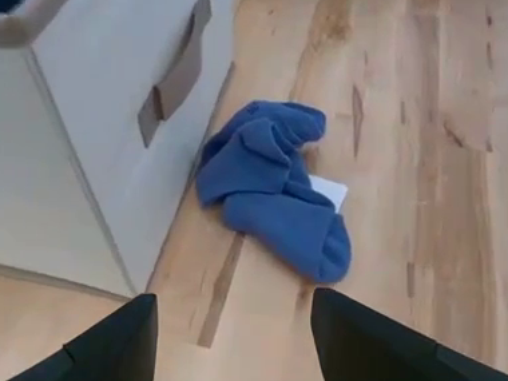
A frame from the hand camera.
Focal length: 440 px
[INFO] estimated depth of the blue cloth near 251,175: 33.6 cm.
[INFO] the blue cloth near 251,175 L/R: Right.
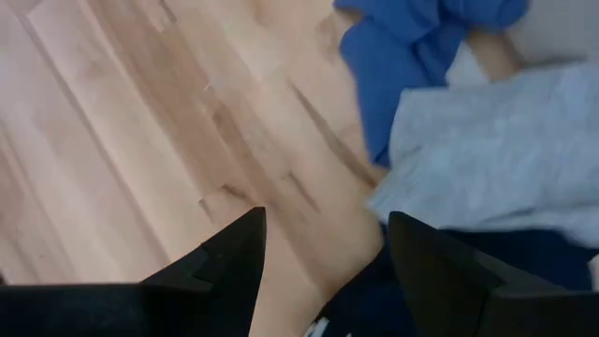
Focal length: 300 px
[INFO] estimated depth of the light grey garment near 493,146: 14.6 cm.
[INFO] the blue cloth near 398,47 L/R: Right.
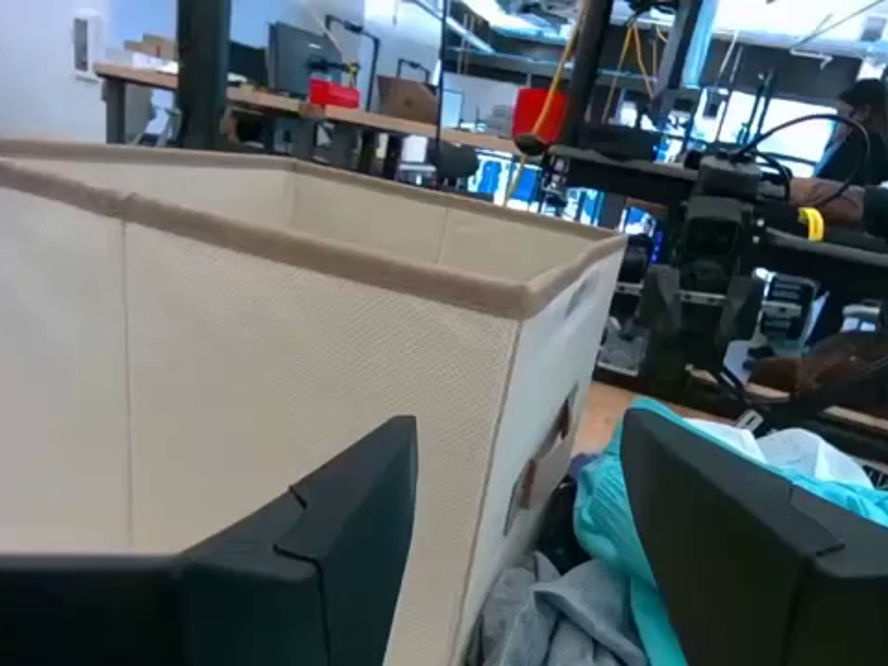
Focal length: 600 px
[INFO] estimated depth of the beige box near 184,311: 21.0 cm.
[INFO] the grey garment near 574,635 L/R: Right.
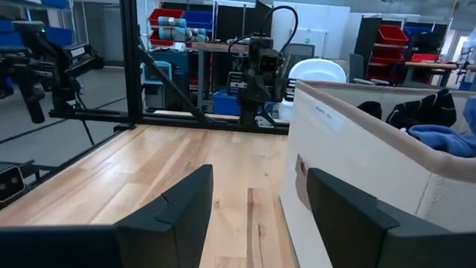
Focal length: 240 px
[INFO] estimated depth of the garment near 430,111: 30.6 cm.
[INFO] the garment near 430,111 L/R: Right.
